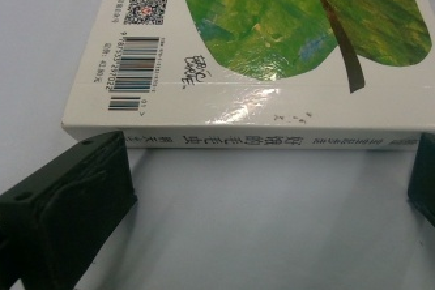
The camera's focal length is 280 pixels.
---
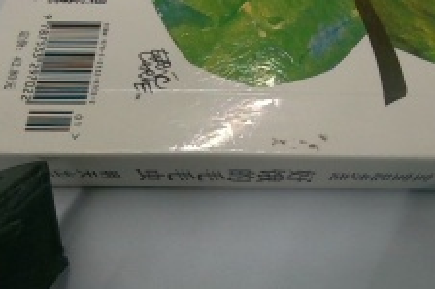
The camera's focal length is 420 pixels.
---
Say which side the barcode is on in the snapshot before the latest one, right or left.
left
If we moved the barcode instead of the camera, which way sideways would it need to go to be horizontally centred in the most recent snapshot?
right
